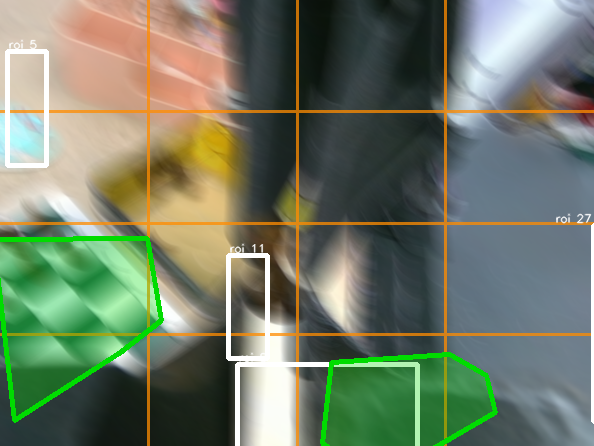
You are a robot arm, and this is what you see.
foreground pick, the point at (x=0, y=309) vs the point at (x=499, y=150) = point at (x=0, y=309)
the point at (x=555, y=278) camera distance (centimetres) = 62
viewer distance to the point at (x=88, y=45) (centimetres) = 44
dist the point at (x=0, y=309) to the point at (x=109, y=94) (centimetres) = 28
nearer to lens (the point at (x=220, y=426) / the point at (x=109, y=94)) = point at (x=220, y=426)
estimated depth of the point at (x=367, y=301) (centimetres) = 49
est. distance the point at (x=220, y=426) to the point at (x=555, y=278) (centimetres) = 69
